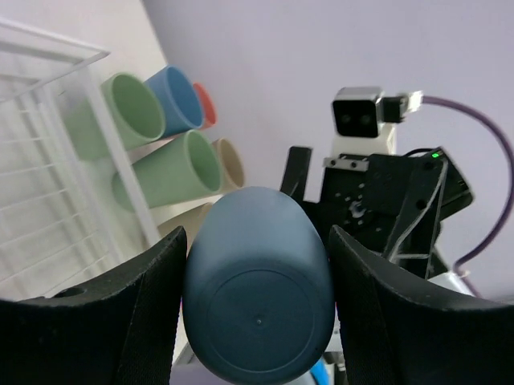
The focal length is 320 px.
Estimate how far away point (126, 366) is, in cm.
7.9
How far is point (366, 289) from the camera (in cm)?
8.8
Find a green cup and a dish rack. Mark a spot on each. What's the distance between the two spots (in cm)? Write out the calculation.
Green cup: pixel (181, 172), depth ~ 37.2 cm
Dish rack: pixel (67, 233), depth ~ 33.4 cm
Difference across the image ~ 13.2 cm
Depth difference = 37.2 - 33.4 = 3.8 cm
Distance = sqrt(difference across the image**2 + depth difference**2) = sqrt(13.2**2 + 3.8**2) = 13.7 cm
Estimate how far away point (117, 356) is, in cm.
7.4
